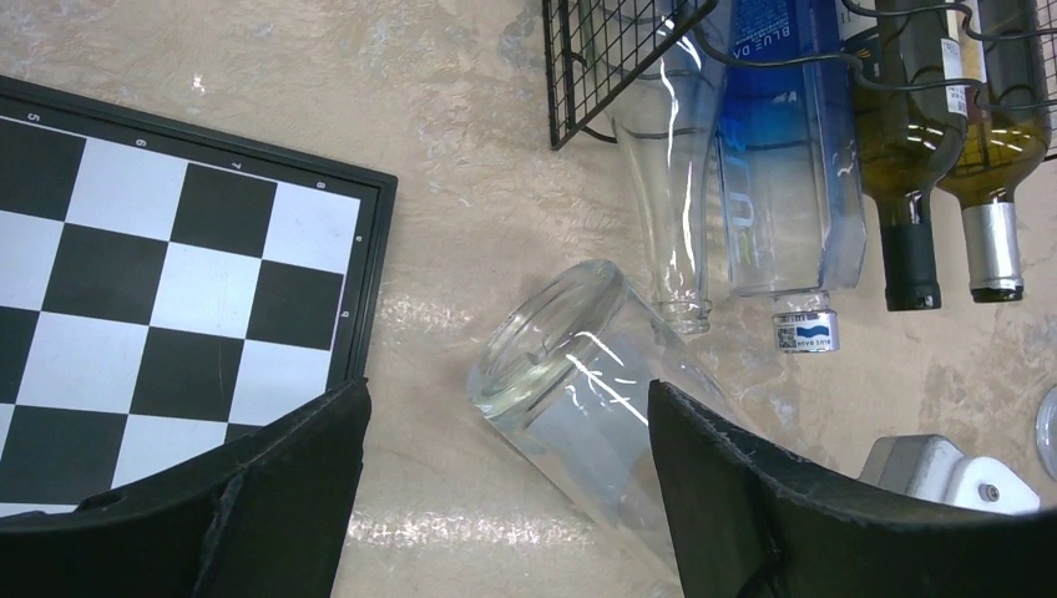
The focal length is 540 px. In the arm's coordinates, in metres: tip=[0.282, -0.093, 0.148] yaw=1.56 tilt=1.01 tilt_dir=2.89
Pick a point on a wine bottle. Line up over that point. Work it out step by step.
Wine bottle: at (908, 121)
Spot straight below the gripper: (422, 380)
Gap right in the picture ≈ 0.275 m
Gap up in the picture ≈ 0.157 m
Picture right, in the arm's axes = (cos(yaw), sin(yaw)) = (cos(1.56), sin(1.56)) = (0.011, 1.000)
Picture up, in the arm's axes = (-sin(yaw), cos(yaw)) = (-1.000, 0.011)
Move = gap right × picture right + gap up × picture up = 0.275 × (0.011, 1.000) + 0.157 × (-1.000, 0.011) = (-0.154, 0.277) m
Goal = tip + move = (0.282, -0.093) + (-0.154, 0.277) = (0.128, 0.184) m
Distance to move = √((-0.154)² + 0.277²) = 0.317 m
Lined up already (within 0.02 m)? 0.317 ≥ 0.02, so no
